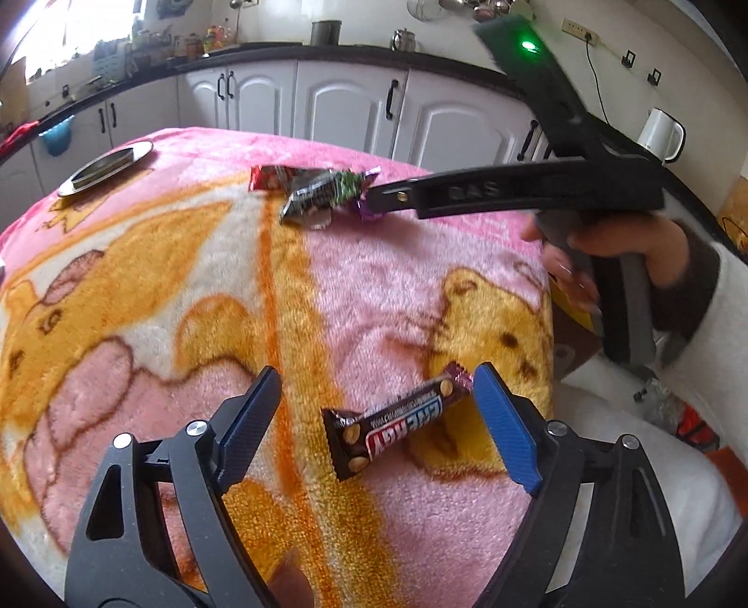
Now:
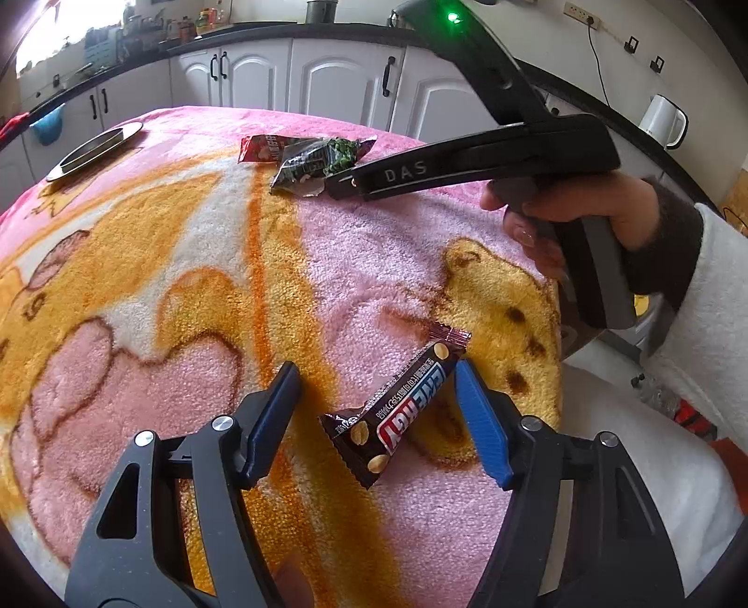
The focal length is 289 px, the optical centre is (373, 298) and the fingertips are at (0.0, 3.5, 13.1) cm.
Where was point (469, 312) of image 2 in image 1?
[464, 338]
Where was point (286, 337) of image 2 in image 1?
[297, 361]
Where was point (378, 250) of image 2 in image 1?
[381, 281]
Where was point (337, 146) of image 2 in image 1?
[343, 180]
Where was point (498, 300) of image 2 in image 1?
[492, 326]
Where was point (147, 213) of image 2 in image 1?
[162, 238]
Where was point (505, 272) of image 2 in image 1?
[501, 299]
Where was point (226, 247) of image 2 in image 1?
[240, 276]
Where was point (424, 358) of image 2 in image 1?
[428, 389]
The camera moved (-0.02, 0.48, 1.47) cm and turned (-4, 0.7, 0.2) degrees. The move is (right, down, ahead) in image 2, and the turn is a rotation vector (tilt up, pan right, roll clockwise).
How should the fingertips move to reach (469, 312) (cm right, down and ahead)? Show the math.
Same point in image 1: (464, 338)
Lens distortion: small
Corrected for the turn = (464, 338) rotated by (4, -0.7, -0.2) degrees = (460, 317)
Disparity in x = 460 - 469 = -9 px, too small to triangulate
Depth by eye ≈ 15.9 cm
Right of the camera = (x - centre x) * depth / focal length = (469 - 373) * 15.9 / 289 = 5.3 cm
Down from the camera = (y - centre y) * depth / focal length = (312 - 298) * 15.9 / 289 = 0.8 cm
Offset = (right, down, depth) - fingertips = (5.3, 0.8, 15.9) - (0.0, 3.5, 13.1) = (5.3, -2.7, 2.8) cm
Would closing now pinch that exact spot? no
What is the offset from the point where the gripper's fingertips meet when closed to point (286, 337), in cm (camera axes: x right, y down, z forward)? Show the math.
Same point in image 1: (297, 361)
Lens distortion: small
Corrected for the turn = (297, 361) rotated by (4, -0.7, -0.2) degrees = (294, 341)
Disparity in x = 294 - 286 = 8 px, too small to triangulate
Depth by eye ≈ 13.1 cm
Right of the camera ≈ -4.1 cm
Down from the camera ≈ 1.9 cm
Offset = (right, down, depth) - fingertips = (-4.1, 1.9, 13.1) - (0.0, 3.5, 13.1) = (-4.1, -1.6, 0.0) cm
Would closing now pinch that exact spot? maybe
